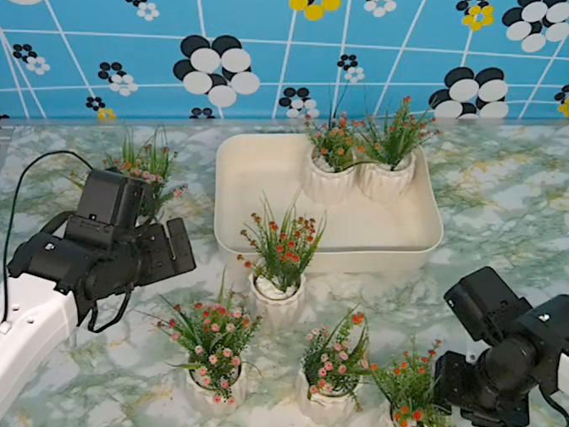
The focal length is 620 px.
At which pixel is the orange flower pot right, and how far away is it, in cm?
(408, 127), 103.1 cm
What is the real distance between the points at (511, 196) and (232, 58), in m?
0.565
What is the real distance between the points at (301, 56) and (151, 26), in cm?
28.1
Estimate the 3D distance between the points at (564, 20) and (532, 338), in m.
0.722
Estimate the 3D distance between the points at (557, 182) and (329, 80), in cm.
45.7
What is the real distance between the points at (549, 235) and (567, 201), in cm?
8.6
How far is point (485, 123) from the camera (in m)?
1.257
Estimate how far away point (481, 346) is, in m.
0.939
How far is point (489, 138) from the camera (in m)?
1.207
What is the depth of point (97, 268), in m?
0.572
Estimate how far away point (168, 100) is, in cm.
123.0
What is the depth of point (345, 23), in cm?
110.5
